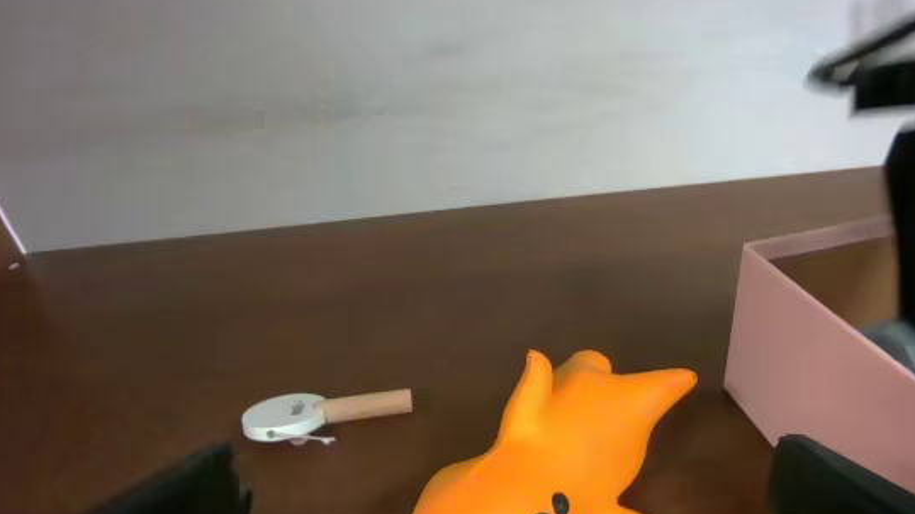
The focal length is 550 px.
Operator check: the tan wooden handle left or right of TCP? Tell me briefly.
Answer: Left, no doubt.
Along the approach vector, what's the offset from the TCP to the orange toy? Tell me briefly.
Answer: Close to 0.08 m.
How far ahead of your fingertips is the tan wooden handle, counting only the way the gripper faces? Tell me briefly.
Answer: 0.20 m.
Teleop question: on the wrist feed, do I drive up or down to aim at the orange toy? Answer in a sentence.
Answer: Nudge it down.
